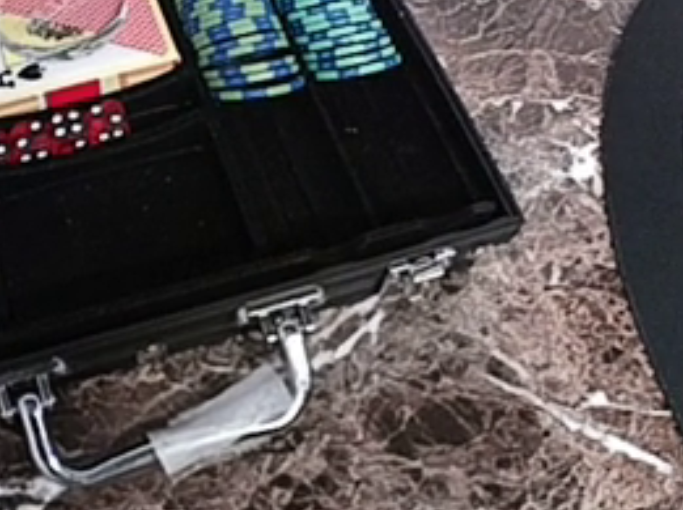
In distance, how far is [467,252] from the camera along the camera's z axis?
1.123 feet

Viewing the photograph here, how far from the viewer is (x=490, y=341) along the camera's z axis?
1.157 feet

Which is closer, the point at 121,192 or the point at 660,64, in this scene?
the point at 121,192

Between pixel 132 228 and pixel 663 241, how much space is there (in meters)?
0.23

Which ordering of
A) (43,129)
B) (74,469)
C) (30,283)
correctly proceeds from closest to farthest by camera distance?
1. (74,469)
2. (30,283)
3. (43,129)

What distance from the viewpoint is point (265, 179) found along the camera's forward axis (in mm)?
350

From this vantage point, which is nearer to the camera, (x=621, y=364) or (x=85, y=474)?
(x=85, y=474)

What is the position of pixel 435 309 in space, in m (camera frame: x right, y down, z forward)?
(0.037, 0.022, 0.355)

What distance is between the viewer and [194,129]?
358mm

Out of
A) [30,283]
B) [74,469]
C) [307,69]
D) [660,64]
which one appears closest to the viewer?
[74,469]

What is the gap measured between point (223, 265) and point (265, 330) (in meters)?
0.04

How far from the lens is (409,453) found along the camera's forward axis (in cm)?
32.6

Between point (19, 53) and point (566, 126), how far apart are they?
248 millimetres

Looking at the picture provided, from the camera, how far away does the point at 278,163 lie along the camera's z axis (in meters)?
0.35

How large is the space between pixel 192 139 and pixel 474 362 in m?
0.14

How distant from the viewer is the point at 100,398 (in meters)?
0.32

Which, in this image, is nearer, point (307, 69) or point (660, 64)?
point (307, 69)

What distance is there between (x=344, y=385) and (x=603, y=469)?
0.349ft

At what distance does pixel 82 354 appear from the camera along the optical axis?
299 mm

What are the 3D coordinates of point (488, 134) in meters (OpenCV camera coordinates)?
(0.067, -0.054, 0.402)

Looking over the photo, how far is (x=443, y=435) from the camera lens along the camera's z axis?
33.0 centimetres

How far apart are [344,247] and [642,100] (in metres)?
0.19

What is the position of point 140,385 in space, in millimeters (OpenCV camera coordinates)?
(-74, 48, 323)
